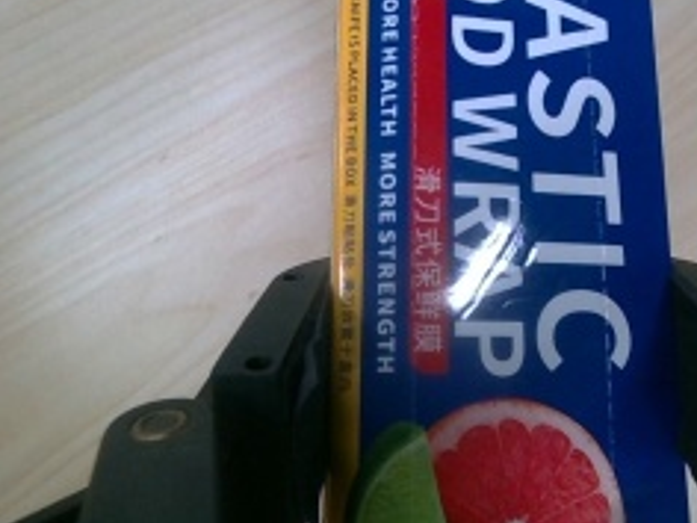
Estimate the distance from the camera to pixel (x=642, y=51).
[a] 0.11 metres
[b] 0.05 metres
[c] 0.22 metres
a
How far does pixel (x=488, y=497) sit from pixel (x=512, y=421), in m? Roughly is fine.
0.01 metres
Find the distance between pixel (x=488, y=497) and the camera.
[a] 0.05 metres
[b] 0.08 metres
b
How far away from the viewer does pixel (x=296, y=329) sit?
[a] 0.04 metres
[b] 0.08 metres
b
How far does pixel (x=512, y=421) lie from the point of view of this shot?
[a] 0.04 metres
[b] 0.08 metres
b
Going by depth from the camera, is pixel (x=485, y=385) the nearer one relative to pixel (x=282, y=202)?
[a] Yes
[b] No
a
From the camera's point of view, is pixel (x=143, y=13) more than 0.5 metres away?
[a] No
[b] Yes
a
